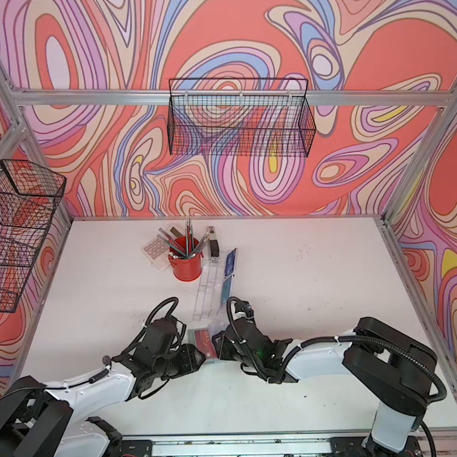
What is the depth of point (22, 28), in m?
0.810
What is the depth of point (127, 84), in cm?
92.3
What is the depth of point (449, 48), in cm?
85.6
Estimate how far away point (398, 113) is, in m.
0.999
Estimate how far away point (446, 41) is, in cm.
84.4
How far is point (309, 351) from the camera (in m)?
0.605
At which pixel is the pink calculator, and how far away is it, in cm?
(157, 250), 112.2 cm
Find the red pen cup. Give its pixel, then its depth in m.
(186, 261), 1.028 m
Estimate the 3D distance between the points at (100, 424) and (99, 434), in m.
0.039
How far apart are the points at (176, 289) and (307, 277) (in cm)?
42.0
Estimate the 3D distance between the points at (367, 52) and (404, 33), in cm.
8.7
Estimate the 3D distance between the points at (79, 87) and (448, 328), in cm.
124.7
